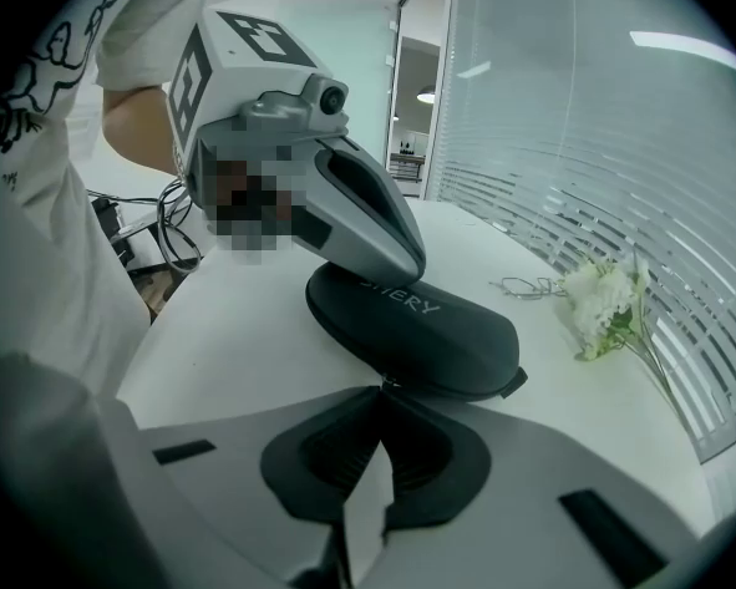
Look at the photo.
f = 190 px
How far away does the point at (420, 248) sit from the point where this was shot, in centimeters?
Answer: 11 centimeters.
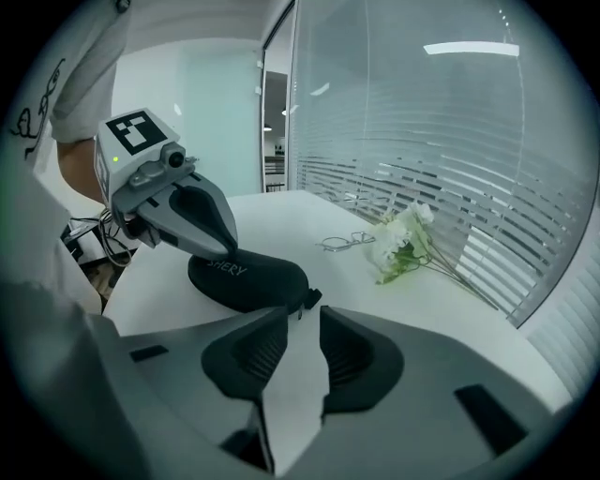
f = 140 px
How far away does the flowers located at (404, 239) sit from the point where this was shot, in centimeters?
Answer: 17 centimeters.
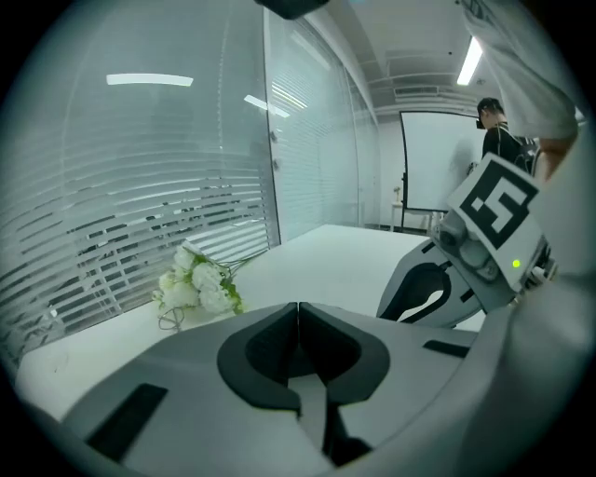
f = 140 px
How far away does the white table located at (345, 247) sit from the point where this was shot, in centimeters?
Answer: 47 centimeters.
